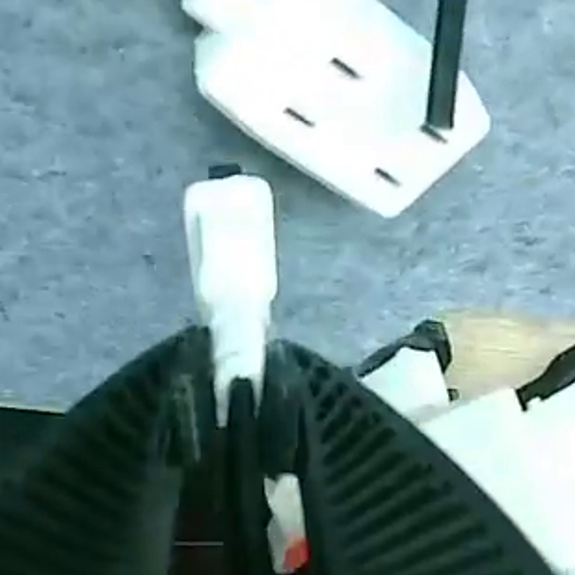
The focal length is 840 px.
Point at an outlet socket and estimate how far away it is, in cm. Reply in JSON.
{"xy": [328, 101], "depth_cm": 14.6}
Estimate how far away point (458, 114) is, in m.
0.150
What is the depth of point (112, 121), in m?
0.162
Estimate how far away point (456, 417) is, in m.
0.187
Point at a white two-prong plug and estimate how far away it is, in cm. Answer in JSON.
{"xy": [229, 239], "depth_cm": 13.8}
